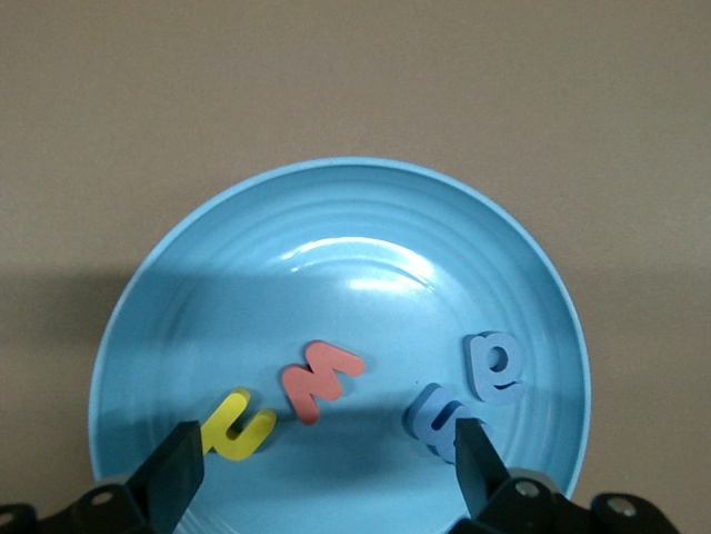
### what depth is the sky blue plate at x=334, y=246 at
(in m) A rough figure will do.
Roughly 0.18m

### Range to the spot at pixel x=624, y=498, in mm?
Roughly 95mm

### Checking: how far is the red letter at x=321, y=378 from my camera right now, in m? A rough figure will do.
Roughly 0.18m

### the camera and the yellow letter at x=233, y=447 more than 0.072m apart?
Yes

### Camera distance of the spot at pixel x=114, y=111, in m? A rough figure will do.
Roughly 0.18m

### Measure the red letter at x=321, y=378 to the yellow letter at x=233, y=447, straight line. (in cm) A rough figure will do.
Roughly 5cm

